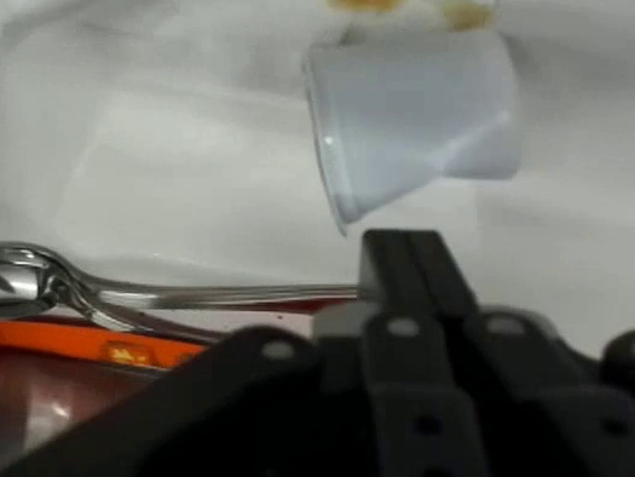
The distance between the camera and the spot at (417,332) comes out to 12.9 cm.
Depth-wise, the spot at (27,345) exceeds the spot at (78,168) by 4.9 cm.
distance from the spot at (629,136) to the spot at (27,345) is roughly 21.1 cm
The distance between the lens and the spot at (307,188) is 26.5 cm.
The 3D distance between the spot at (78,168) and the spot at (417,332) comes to 16.6 cm.
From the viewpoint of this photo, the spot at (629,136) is 24.6 cm away.
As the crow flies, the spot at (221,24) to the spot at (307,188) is 6.0 cm.
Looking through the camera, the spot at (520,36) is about 22.6 cm away.
